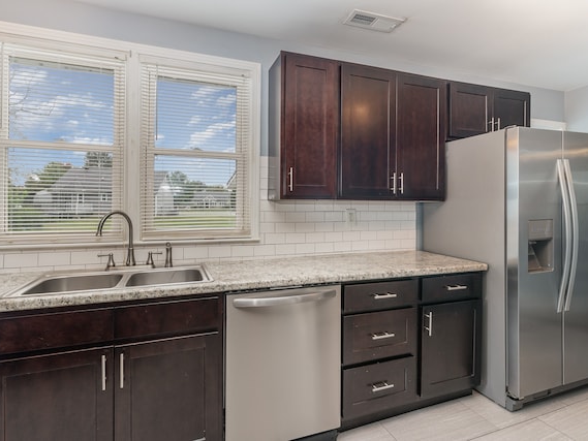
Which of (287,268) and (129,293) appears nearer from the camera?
(129,293)

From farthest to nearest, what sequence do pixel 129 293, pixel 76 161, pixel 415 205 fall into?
pixel 415 205
pixel 76 161
pixel 129 293

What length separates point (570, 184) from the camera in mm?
2219

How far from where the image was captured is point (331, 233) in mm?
2697

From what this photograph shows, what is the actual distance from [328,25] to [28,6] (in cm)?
187

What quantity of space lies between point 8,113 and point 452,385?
3.25m

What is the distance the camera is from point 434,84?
252cm

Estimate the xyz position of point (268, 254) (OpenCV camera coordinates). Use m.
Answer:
(-0.20, 0.26, 2.50)

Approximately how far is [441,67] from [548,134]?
4.21ft

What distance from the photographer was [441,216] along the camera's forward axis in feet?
8.87

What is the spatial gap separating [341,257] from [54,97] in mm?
2201

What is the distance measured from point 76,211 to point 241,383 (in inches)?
58.0

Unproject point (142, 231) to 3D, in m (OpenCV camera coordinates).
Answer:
(-1.01, 0.08, 2.18)

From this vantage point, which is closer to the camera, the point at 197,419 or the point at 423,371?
the point at 197,419

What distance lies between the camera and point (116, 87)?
83.6 inches

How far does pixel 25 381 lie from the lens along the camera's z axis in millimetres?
1378

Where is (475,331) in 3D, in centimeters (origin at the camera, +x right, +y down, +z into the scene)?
(124, 76, 227)

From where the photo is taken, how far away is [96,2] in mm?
2041

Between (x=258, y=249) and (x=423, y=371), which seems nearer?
(x=423, y=371)

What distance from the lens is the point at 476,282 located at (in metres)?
2.28

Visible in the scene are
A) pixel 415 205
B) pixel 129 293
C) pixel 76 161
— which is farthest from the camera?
pixel 415 205

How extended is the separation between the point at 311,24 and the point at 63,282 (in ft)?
7.58

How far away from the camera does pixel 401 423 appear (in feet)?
6.67
